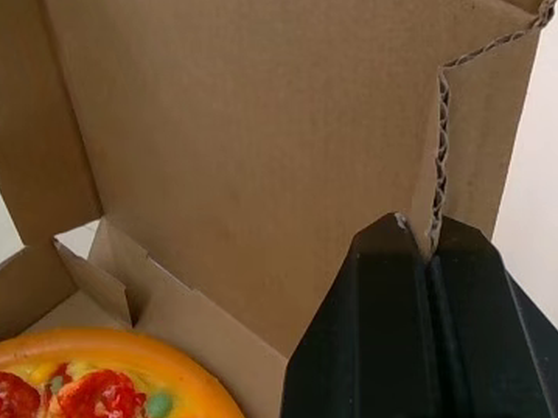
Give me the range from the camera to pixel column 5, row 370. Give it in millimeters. Somewhere near 248 mm.
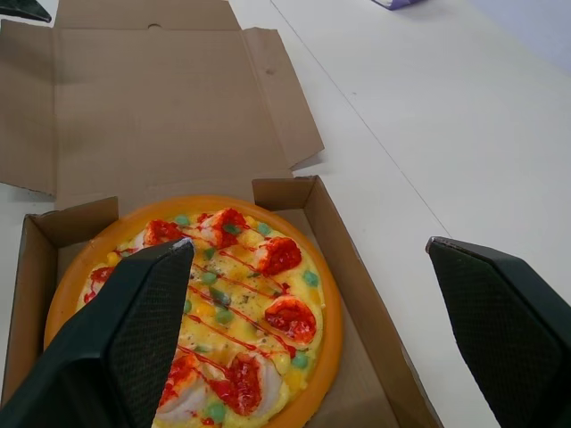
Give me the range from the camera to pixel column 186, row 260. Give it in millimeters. Somewhere near 94 mm.
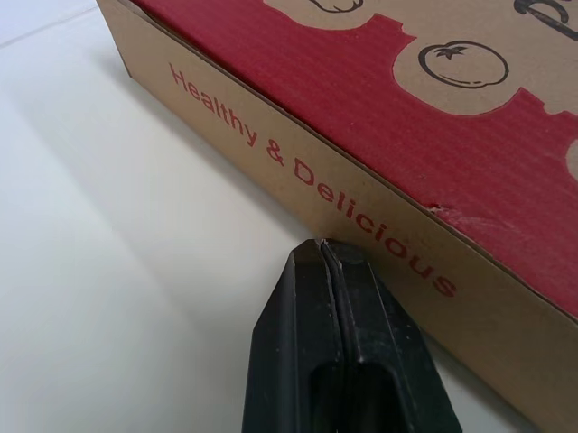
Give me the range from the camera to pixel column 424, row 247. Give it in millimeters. Somewhere near 72 mm.
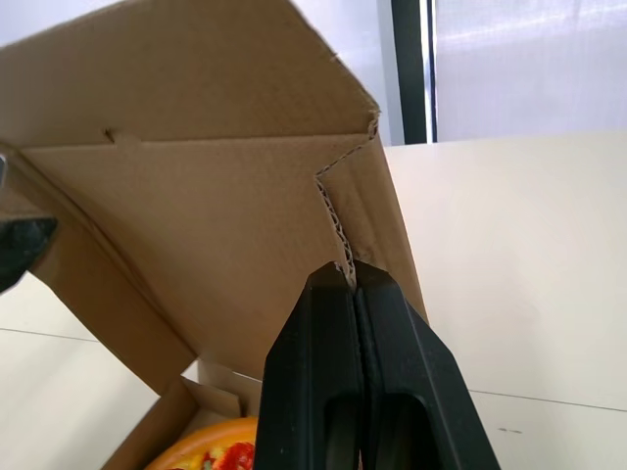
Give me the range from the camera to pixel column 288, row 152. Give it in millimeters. Somewhere near 94 mm.
